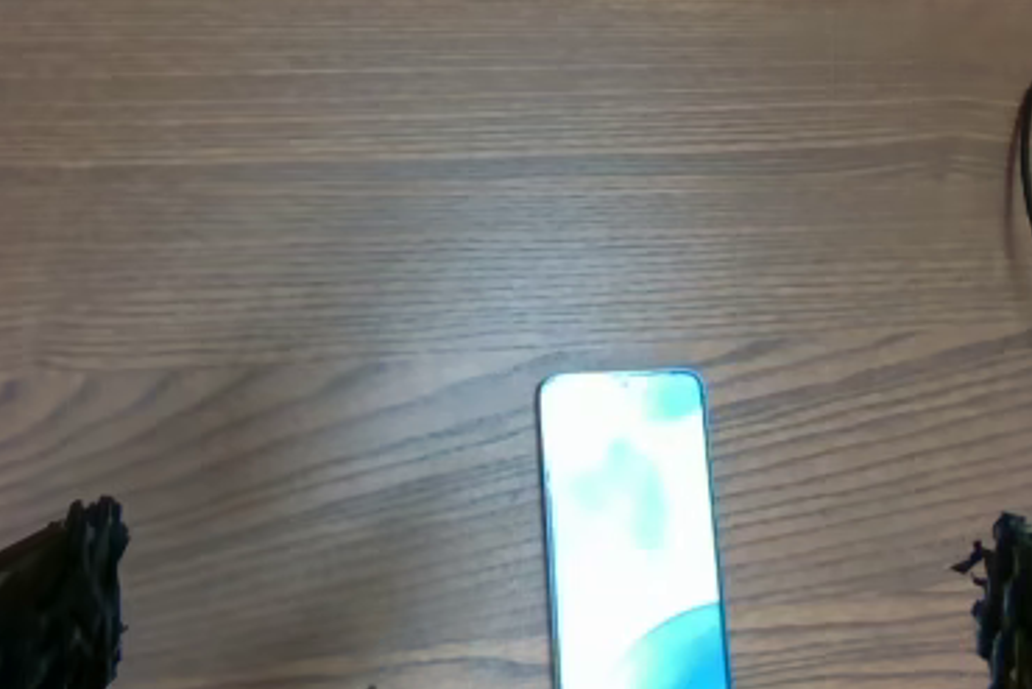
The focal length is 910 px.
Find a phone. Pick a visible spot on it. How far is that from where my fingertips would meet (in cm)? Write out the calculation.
Where the fingertips would meet: at (551, 571), depth ≈ 9.5 cm
Phone: at (642, 662), depth ≈ 37.8 cm
Forward = object depth - fingertip depth = 37.8 - 9.5 = 28.3 cm
Right of the fingertips ≈ 3.5 cm
Down from the fingertips ≈ 13.9 cm
Distance = √(forward² + right² + down²) = √(28.3² + 3.5² + 13.9²) = 31.7 cm
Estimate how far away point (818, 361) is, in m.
0.432
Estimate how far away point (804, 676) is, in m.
0.399
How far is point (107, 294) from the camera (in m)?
0.377
